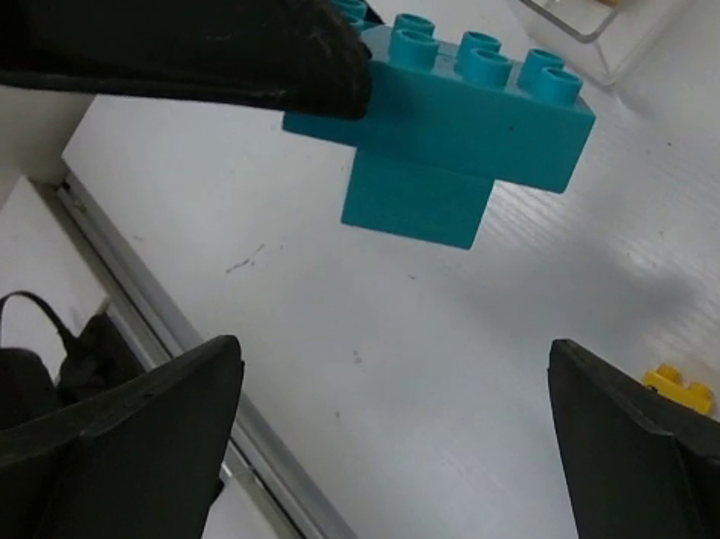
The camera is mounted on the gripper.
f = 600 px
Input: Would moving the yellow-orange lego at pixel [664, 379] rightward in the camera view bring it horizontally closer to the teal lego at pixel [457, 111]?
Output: no
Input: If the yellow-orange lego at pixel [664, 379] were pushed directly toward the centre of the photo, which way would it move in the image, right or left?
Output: left
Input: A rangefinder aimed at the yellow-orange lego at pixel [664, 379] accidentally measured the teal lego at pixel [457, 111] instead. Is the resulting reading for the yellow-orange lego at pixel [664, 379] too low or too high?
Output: too low
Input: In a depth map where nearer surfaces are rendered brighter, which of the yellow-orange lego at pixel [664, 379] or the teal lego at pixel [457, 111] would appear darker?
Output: the yellow-orange lego
